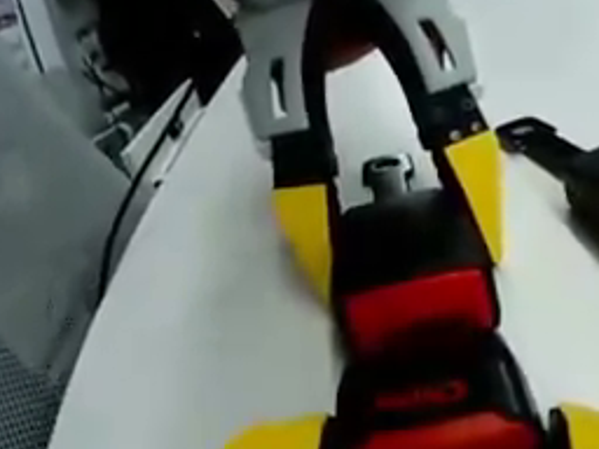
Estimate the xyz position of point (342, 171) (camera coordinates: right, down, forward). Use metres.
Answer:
(0.025, -0.031, 0.292)

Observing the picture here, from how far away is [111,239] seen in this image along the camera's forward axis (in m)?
0.315

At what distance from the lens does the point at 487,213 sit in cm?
17.1

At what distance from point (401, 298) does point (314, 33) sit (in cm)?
12.2

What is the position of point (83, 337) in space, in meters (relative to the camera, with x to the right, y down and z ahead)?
(-0.126, 0.063, 0.258)

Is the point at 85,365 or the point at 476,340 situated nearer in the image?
the point at 476,340

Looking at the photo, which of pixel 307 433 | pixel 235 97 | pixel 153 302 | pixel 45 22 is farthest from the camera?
pixel 45 22

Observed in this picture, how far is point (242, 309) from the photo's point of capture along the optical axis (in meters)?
0.211

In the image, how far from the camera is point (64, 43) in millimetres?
2005

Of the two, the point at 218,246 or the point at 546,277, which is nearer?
the point at 546,277

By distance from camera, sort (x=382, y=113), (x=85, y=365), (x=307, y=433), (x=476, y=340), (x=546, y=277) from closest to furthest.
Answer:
1. (x=307, y=433)
2. (x=476, y=340)
3. (x=546, y=277)
4. (x=85, y=365)
5. (x=382, y=113)

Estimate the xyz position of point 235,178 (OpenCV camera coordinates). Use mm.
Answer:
(-45, -31, 342)

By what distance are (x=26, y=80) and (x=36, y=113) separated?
0.033m

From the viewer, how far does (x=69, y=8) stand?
6.598 feet

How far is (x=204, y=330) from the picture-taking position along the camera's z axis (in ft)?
0.680

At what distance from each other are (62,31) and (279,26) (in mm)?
2275

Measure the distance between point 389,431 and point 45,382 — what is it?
7.71 inches

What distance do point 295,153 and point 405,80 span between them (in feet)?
0.178

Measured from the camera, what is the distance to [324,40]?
0.211 m

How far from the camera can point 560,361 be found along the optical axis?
0.128m

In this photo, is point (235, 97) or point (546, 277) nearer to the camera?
point (546, 277)

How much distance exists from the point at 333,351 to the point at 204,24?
3.277 feet

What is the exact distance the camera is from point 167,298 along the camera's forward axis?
241 mm
